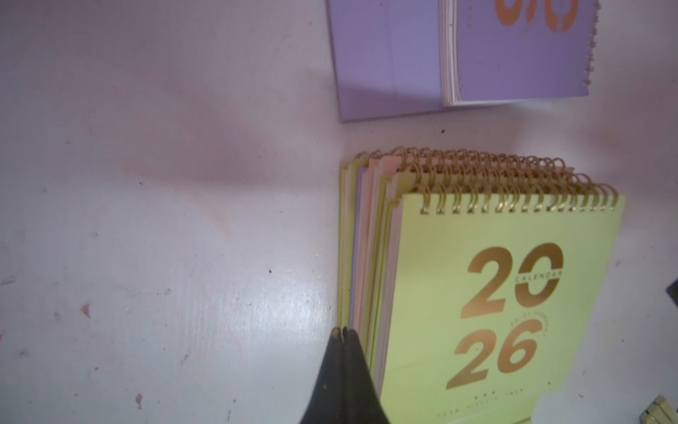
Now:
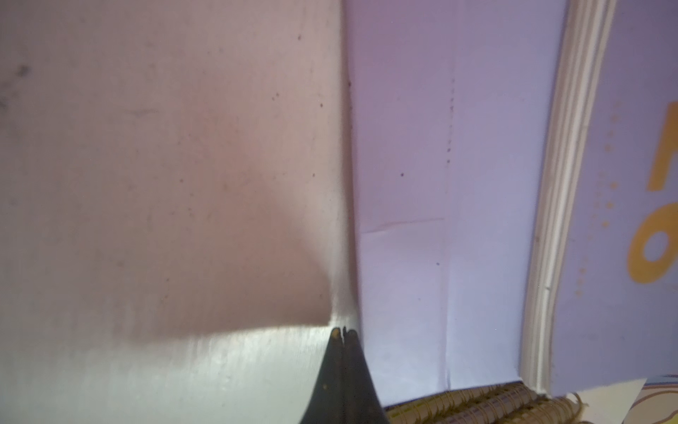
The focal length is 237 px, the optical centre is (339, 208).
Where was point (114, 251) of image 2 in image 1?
out of view
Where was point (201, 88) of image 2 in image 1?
out of view
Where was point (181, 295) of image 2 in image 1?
out of view
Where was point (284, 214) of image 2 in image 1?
out of view
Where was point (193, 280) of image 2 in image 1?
out of view
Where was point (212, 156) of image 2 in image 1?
out of view
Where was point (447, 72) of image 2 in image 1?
out of view
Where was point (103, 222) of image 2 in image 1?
out of view
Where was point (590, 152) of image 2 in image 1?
out of view
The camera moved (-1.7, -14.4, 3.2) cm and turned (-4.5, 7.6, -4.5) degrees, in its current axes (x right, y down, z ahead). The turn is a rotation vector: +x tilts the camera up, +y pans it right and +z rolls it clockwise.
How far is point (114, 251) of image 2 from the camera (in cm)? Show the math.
Same point in image 1: out of view, so can't triangulate
Depth by eye ≈ 6.3 cm
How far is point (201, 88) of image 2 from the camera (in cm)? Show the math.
Same point in image 1: out of view, so can't triangulate
Depth by eye ≈ 6.2 cm
